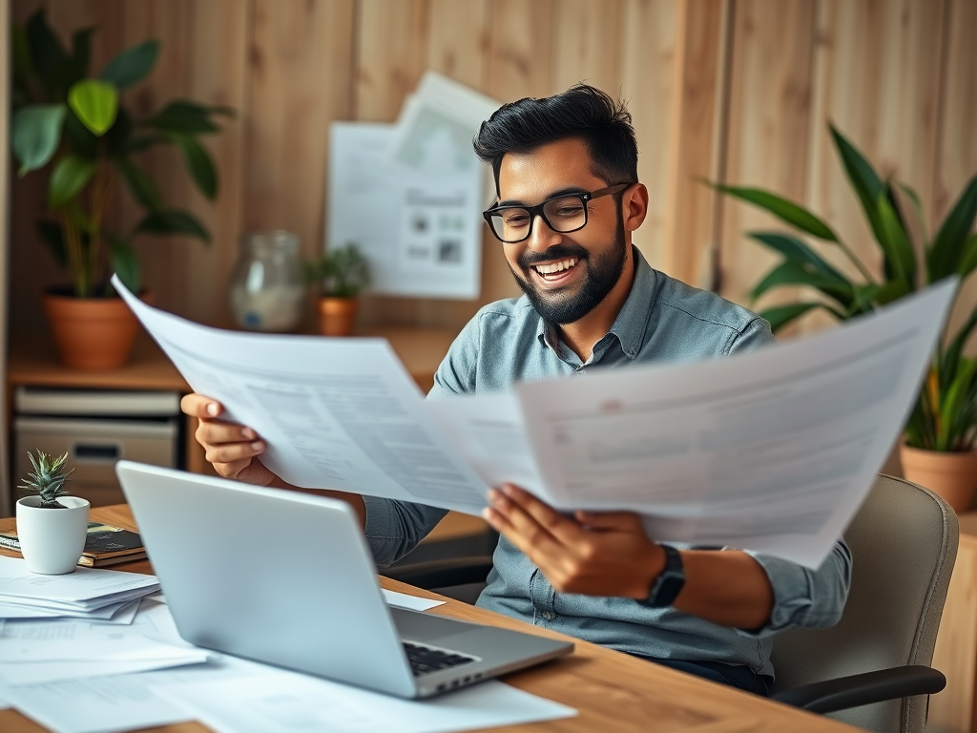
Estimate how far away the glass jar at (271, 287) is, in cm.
321.9
